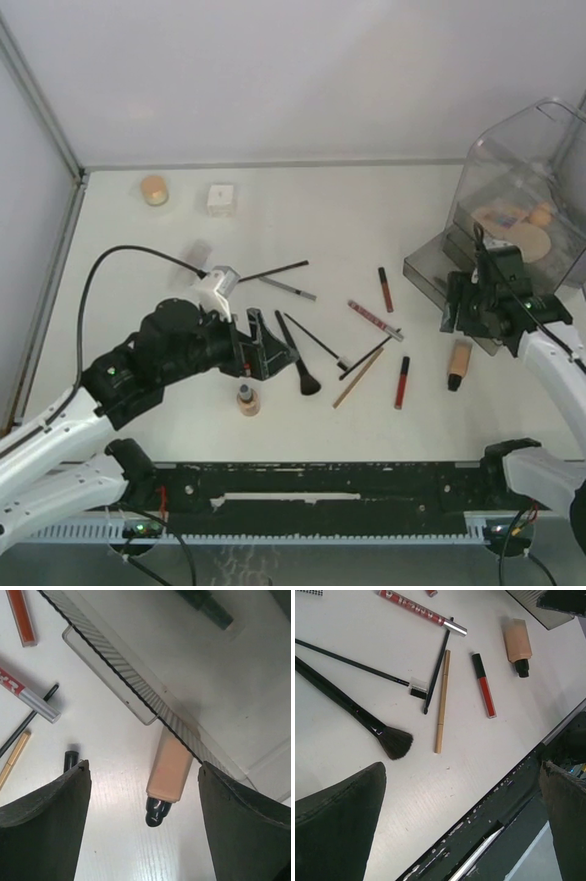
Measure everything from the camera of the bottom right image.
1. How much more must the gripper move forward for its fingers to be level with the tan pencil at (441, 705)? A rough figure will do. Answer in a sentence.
Only counting the approach direction, the tan pencil at (441, 705) is forward of the fingertip plane by 19 cm.
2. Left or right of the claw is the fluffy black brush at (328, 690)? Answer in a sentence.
Measured against the claw, the fluffy black brush at (328, 690) lies left.
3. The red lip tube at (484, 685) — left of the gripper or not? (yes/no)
No.
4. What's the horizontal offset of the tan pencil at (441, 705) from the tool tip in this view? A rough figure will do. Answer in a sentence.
The left/right displacement of the tan pencil at (441, 705) relative to the tool tip is 3 cm to the left.
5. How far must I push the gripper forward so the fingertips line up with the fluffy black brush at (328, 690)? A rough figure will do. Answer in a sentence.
The along-axis distance from the fingertips to the fluffy black brush at (328, 690) works out to 13 cm.
